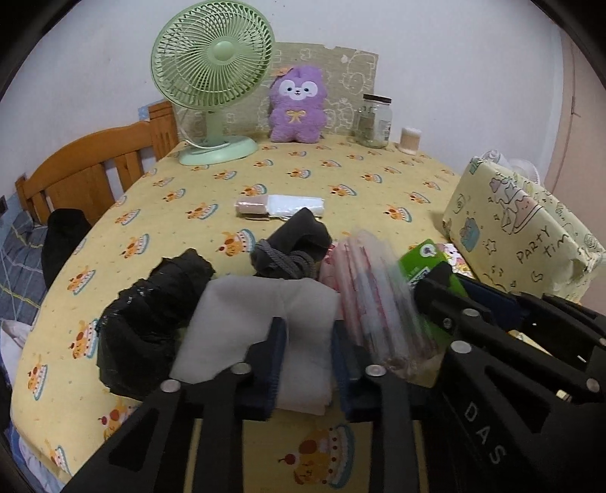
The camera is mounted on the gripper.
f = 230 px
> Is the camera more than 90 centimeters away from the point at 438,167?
no
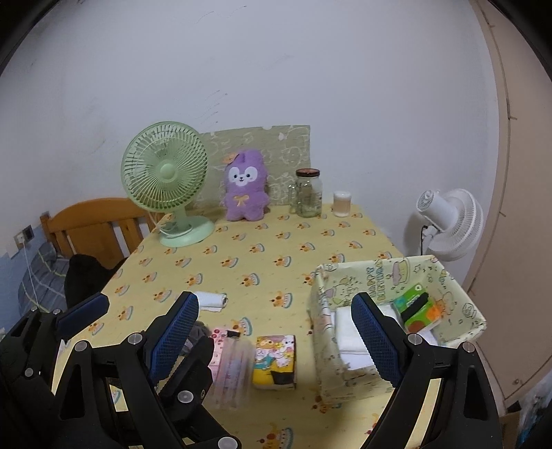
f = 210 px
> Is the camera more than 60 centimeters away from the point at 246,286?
no
